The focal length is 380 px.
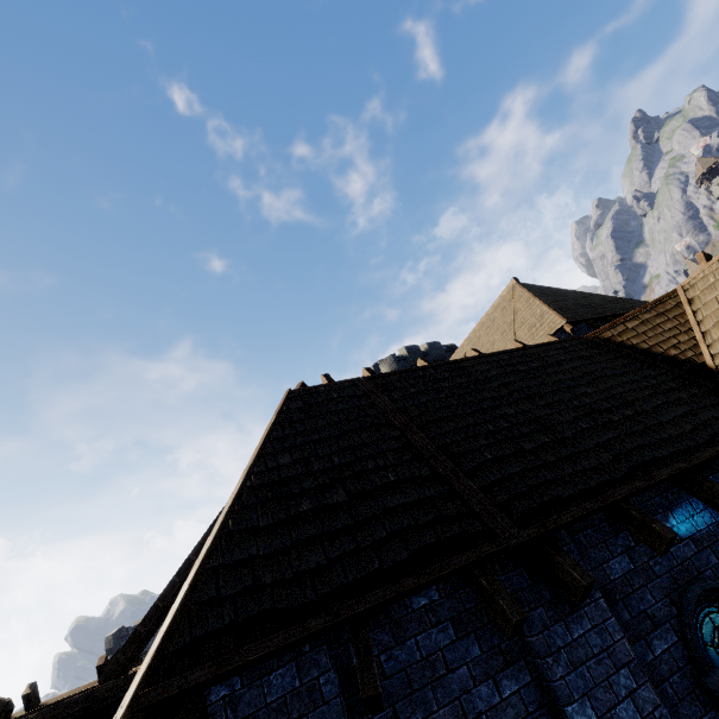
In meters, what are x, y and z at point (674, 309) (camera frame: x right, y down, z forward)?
(6.91, -1.08, 8.35)

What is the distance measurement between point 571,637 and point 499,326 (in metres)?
20.0

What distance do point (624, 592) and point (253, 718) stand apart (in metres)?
4.13

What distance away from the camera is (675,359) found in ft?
25.1

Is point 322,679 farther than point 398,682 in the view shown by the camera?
No

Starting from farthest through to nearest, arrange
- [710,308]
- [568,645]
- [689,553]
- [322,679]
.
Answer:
[710,308]
[689,553]
[568,645]
[322,679]

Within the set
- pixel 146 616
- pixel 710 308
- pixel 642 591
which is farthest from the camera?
pixel 710 308

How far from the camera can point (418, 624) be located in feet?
12.0

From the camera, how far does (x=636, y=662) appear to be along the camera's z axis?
147 inches

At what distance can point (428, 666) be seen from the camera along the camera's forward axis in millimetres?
3487

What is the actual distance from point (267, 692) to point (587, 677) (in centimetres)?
298

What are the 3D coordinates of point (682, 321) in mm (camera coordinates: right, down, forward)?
(6847, -792, 8060)

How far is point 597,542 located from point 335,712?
3.53 metres

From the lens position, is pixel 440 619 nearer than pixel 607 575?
Yes

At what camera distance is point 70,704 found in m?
3.23

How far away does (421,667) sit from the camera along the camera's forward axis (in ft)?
11.4

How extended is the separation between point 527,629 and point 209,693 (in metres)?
2.94

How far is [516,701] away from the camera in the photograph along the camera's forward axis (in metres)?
3.49

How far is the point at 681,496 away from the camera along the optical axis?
209 inches

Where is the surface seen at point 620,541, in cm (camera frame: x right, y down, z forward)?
(325, 227, 468)

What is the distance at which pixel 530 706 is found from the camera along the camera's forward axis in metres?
3.50

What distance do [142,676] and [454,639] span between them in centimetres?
271

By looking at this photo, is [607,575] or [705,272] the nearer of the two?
[607,575]
